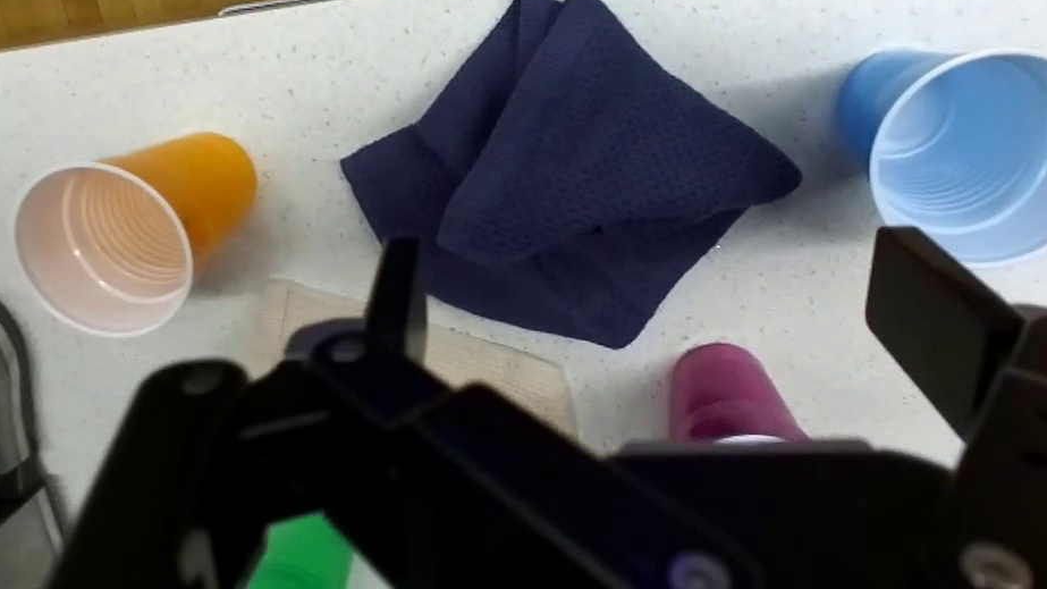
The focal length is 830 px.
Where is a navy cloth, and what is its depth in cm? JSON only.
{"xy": [589, 170], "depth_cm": 41.8}
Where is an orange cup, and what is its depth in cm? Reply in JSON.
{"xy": [135, 230], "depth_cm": 46.6}
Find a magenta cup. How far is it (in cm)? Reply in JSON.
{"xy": [731, 396], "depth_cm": 44.2}
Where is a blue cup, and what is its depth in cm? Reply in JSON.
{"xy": [989, 157], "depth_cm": 39.8}
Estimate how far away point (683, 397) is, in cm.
46.1
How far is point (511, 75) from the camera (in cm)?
44.8
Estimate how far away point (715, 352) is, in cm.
48.8
